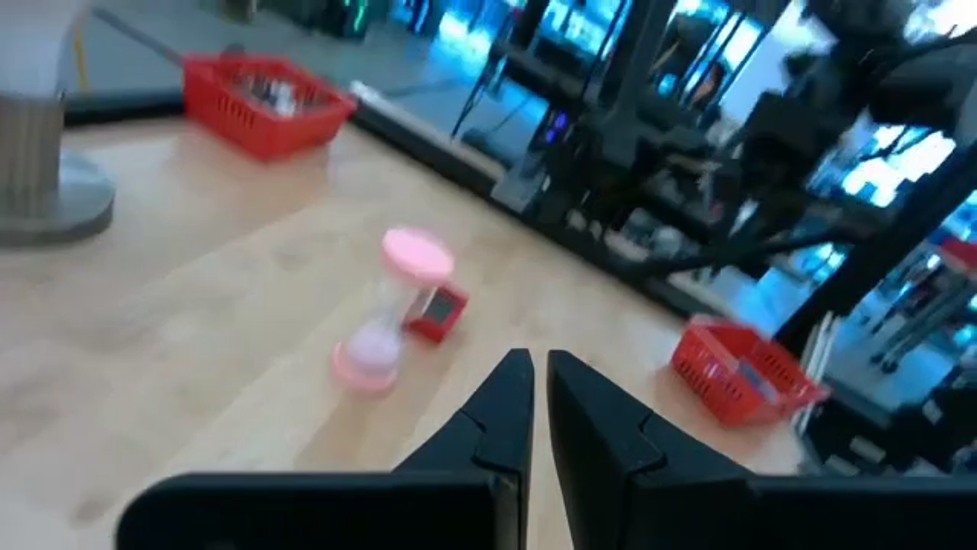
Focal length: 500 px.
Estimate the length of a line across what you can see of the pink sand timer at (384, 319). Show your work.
Physical size ≈ 10.8 cm
Edges: (352, 385), (427, 235)
Size in pixels = √((427 − 352)² + (385 − 235)²) = 168 px
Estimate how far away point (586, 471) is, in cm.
7.6
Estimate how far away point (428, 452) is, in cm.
6.3
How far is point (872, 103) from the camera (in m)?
0.382
